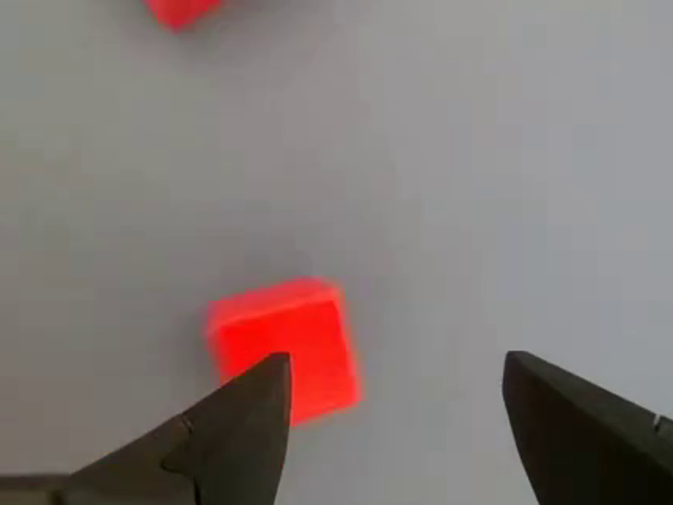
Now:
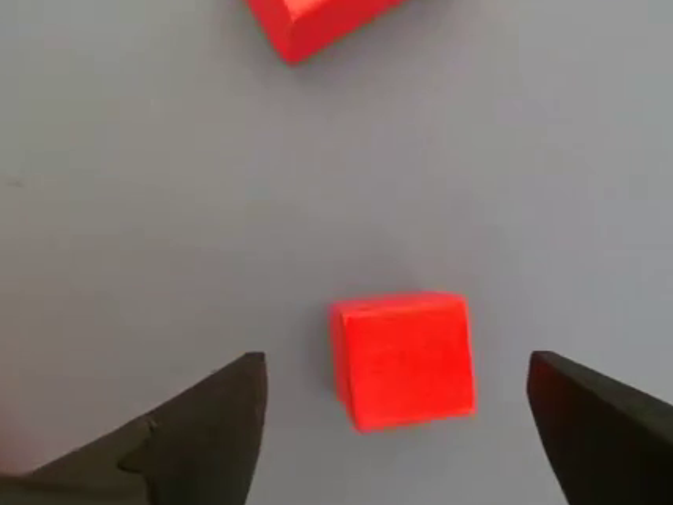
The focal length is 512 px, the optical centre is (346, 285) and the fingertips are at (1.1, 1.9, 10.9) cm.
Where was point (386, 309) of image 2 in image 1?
[265, 305]
